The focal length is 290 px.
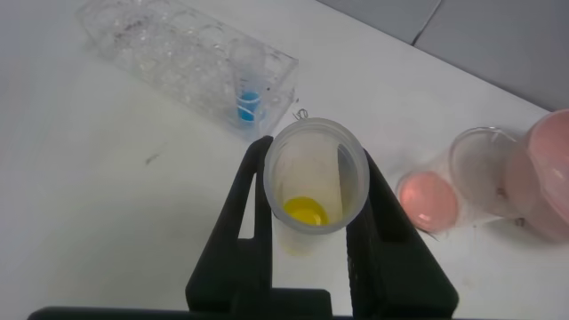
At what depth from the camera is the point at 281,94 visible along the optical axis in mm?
367

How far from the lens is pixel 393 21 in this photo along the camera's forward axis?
406 mm

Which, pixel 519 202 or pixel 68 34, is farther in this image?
pixel 68 34

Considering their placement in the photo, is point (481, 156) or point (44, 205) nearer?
point (44, 205)

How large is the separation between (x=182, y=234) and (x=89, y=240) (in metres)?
0.094

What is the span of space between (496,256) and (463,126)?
162 millimetres

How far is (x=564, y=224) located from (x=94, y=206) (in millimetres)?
458

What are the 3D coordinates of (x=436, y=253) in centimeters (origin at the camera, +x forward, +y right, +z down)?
(31.0, 16.6, 9.8)

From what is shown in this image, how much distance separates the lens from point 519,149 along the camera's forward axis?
0.296 metres

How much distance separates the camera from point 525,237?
323 millimetres

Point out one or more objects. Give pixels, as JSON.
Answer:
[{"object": "beaker", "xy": [434, 197]}]

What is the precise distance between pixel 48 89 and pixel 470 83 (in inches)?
22.01

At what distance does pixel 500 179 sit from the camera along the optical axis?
347 mm

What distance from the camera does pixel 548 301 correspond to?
29.9cm

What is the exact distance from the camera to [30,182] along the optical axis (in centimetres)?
31.1

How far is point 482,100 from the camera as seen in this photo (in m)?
0.391

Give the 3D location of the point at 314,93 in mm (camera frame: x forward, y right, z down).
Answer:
(378, 42, -91)

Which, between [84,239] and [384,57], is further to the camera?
[384,57]
